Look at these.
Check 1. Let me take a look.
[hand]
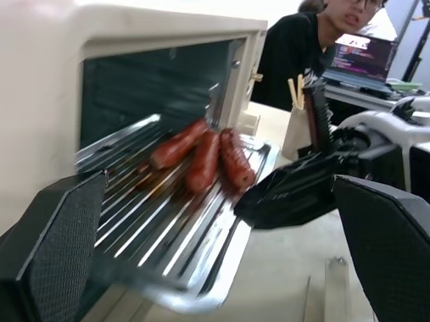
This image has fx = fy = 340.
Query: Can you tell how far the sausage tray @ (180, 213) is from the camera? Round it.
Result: Roughly 24 cm
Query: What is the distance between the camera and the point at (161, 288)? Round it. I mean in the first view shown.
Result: Roughly 17 cm
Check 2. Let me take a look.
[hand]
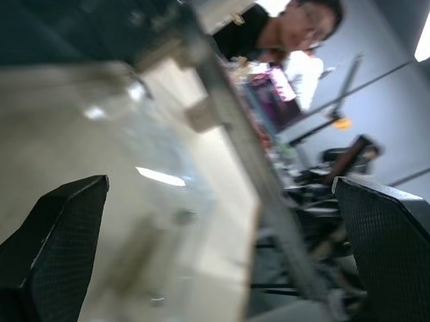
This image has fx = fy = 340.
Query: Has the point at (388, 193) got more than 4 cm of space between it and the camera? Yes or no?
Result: Yes
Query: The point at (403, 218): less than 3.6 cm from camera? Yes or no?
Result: No
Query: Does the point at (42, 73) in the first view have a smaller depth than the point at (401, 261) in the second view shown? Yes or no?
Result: No
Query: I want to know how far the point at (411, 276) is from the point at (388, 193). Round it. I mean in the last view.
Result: Roughly 2 cm
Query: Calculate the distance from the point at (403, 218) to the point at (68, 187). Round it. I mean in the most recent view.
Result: Roughly 8 cm
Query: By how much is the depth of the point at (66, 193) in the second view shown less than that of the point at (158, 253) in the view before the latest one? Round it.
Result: 12 cm
